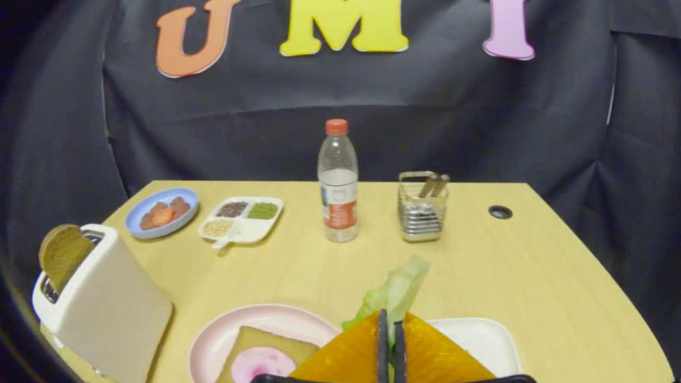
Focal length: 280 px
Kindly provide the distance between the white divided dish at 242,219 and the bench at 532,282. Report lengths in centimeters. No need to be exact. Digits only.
56

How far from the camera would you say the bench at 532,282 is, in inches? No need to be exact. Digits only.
13

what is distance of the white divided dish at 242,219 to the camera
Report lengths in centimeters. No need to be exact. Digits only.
55

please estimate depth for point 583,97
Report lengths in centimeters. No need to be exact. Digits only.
56

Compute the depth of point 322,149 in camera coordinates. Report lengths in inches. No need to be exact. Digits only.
17

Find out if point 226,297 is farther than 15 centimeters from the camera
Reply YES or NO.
YES

